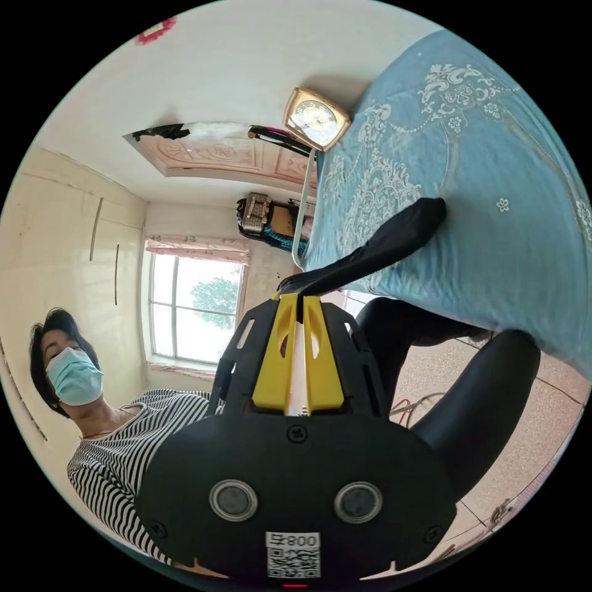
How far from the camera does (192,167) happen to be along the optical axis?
1628 millimetres

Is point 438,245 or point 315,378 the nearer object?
point 315,378

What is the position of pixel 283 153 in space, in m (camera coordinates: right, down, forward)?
(-0.157, -1.463, 1.353)

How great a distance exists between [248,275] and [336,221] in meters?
2.795

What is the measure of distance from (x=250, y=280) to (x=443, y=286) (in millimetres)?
3342

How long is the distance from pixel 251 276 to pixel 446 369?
10.764 feet

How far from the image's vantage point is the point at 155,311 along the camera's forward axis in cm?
332.4

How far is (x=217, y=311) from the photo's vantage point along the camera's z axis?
11.629 ft

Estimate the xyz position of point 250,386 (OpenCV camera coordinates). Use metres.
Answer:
(-0.019, 0.034, 0.063)

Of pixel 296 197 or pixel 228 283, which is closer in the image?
pixel 296 197

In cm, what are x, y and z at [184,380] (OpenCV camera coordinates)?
(-275.2, 189.2, 336.1)

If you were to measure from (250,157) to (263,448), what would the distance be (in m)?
2.212

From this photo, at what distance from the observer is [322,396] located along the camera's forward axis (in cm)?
6.2

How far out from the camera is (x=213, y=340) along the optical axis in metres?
3.683

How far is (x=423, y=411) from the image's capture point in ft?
2.208

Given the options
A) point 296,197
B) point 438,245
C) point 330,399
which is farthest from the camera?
point 296,197

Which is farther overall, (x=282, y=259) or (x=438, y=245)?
(x=282, y=259)

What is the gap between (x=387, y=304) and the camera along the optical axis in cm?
41.9

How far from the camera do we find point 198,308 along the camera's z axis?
11.378ft

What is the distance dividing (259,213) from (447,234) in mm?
2468

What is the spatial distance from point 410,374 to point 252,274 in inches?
121.37

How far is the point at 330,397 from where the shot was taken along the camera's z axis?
0.201 feet

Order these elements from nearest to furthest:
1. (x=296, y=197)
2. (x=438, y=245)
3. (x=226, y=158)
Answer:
(x=438, y=245) < (x=226, y=158) < (x=296, y=197)
